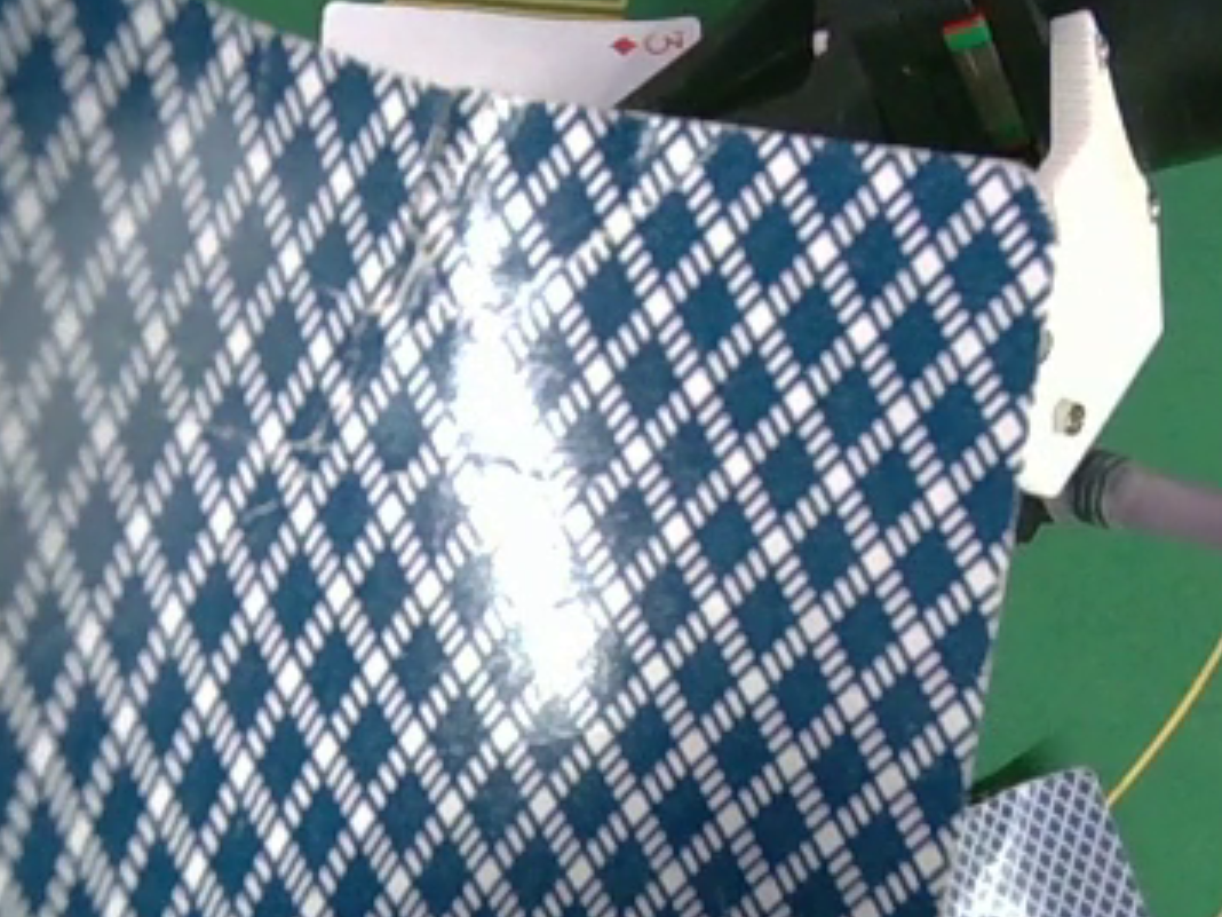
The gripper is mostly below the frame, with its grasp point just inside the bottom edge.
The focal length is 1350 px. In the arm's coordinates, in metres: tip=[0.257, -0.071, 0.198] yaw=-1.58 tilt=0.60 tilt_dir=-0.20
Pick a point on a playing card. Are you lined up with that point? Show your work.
Playing card: at (554, 60)
Where the gripper would land if lowered straight down: (411, 723)
Offset right in the picture ~ 0.031 m
Offset up in the picture ~ 0.145 m
Picture right, in the arm's axes = (cos(yaw), sin(yaw)) = (cos(-1.58), sin(-1.58)) = (-0.009, -1.000)
Picture up, in the arm's axes = (-sin(yaw), cos(yaw)) = (1.000, -0.009)
Move = offset right * picture right + offset up * picture up = 0.031 * (-0.009, -1.000) + 0.145 * (1.000, -0.009) = (0.145, -0.032) m
New position = tip + move = (0.257, -0.071) + (0.145, -0.032) = (0.402, -0.103) m
Distance to move = sqrt(0.145**2 + (-0.032)**2) = 0.148 m
Lined up (within 0.02 m)? 0.148 >= 0.02, so no
